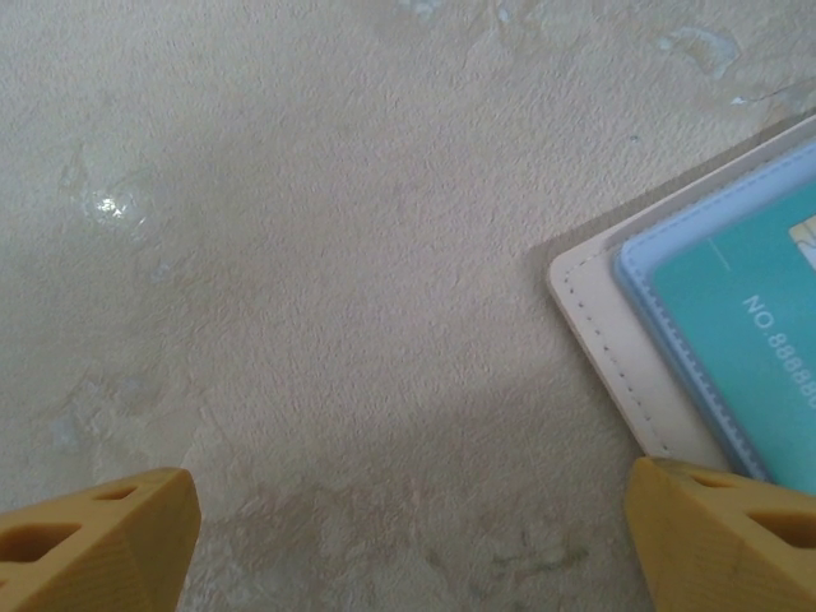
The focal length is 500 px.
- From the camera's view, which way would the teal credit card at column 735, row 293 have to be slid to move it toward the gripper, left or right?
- left
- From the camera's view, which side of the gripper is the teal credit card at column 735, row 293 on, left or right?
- right
